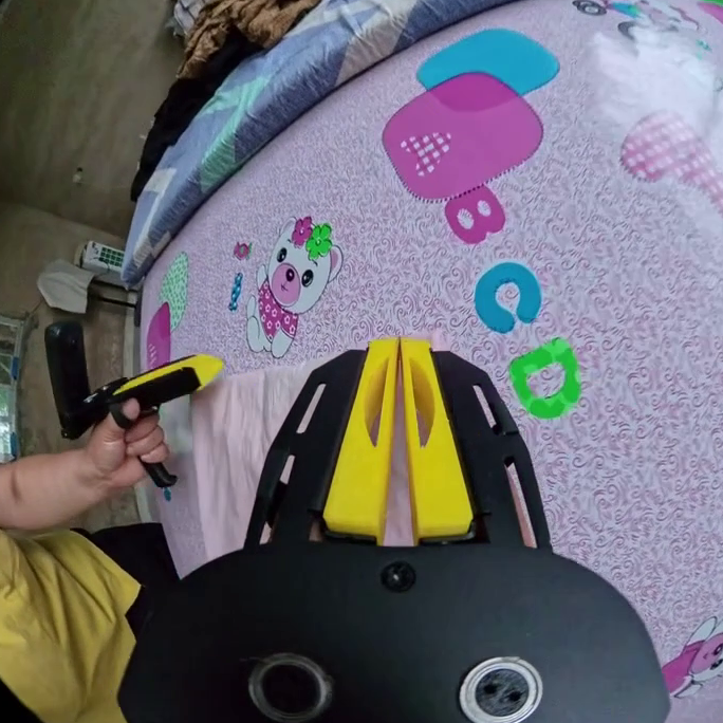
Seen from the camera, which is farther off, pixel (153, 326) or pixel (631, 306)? pixel (153, 326)
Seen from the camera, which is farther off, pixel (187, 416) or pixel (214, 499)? pixel (187, 416)
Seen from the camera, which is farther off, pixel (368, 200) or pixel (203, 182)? pixel (203, 182)
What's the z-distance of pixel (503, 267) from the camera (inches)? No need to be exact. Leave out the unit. 7
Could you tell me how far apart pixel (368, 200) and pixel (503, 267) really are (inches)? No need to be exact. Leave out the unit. 5
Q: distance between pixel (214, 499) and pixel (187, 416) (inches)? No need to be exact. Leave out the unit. 5
